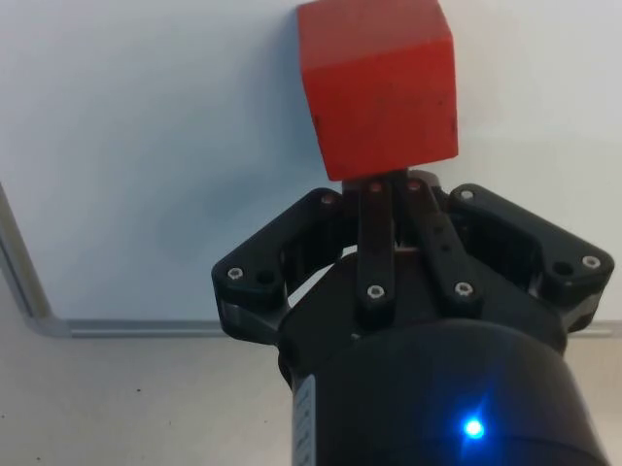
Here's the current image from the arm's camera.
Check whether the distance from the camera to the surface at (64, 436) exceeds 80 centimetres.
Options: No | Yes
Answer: No
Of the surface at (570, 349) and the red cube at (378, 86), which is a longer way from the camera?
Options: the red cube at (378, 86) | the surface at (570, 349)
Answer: the surface at (570, 349)
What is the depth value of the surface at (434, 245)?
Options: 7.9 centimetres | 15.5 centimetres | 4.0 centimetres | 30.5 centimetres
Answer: 15.5 centimetres
